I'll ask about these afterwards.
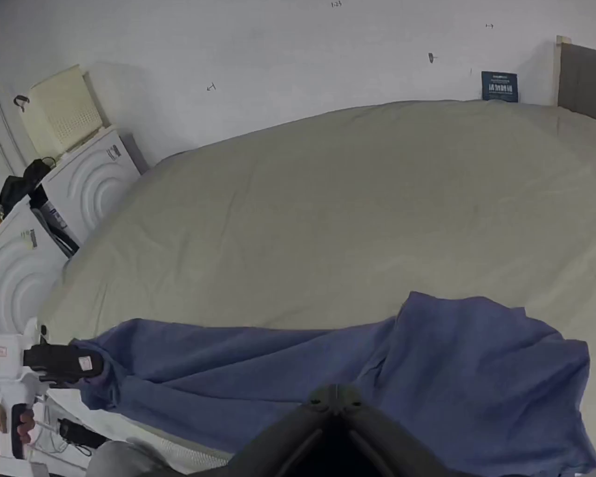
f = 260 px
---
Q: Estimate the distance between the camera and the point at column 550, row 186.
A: About 0.328 m from the camera.
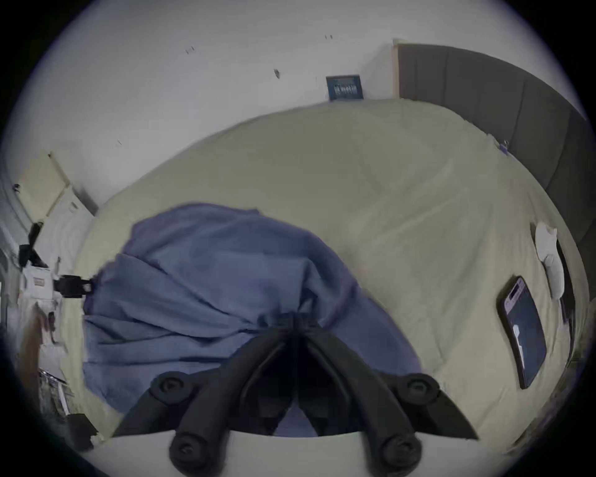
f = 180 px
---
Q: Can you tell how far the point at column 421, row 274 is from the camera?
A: 0.147 m from the camera.
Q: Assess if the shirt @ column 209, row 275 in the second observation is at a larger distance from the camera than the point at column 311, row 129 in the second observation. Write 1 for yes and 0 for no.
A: 0
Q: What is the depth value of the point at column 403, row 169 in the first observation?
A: 0.494 m.
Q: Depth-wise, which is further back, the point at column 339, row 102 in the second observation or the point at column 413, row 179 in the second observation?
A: The point at column 339, row 102 in the second observation is further.
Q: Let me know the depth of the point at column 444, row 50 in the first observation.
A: 0.804 m or so.
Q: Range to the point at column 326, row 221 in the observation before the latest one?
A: Depth: 0.432 m.
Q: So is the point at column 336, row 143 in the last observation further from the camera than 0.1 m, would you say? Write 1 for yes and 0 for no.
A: 1
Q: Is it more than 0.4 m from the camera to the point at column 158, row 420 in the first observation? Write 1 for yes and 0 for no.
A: 0
